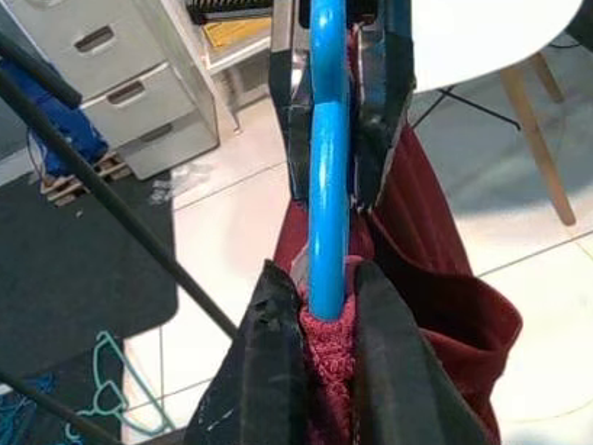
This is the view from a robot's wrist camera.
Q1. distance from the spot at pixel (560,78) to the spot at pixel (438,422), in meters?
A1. 1.482 meters

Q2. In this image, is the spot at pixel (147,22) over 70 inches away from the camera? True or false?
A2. False

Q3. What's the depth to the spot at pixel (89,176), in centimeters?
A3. 61.9 centimeters

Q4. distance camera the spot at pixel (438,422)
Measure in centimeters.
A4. 6.6 centimeters

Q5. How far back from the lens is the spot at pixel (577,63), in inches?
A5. 55.3 inches

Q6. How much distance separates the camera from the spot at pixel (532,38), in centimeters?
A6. 86.4 centimeters

